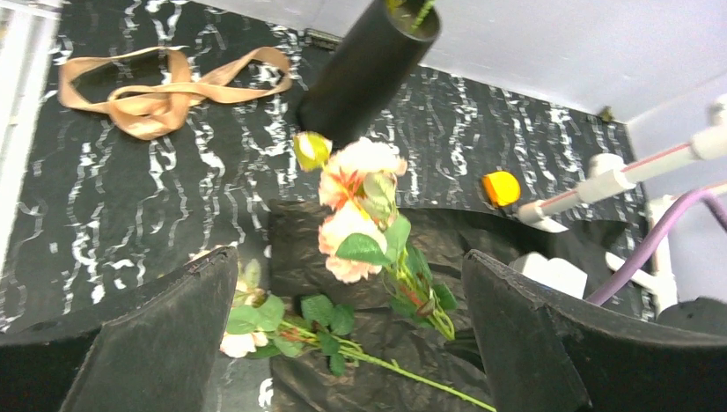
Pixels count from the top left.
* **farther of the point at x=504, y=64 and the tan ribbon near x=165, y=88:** point at x=504, y=64
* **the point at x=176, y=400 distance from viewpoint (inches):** 3.8
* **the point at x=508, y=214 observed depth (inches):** 25.7
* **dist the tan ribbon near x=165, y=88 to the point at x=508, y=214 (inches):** 21.6
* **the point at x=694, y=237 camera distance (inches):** 31.0
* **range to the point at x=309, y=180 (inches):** 20.0
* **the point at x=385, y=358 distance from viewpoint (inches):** 18.6
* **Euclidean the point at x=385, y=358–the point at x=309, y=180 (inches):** 9.8
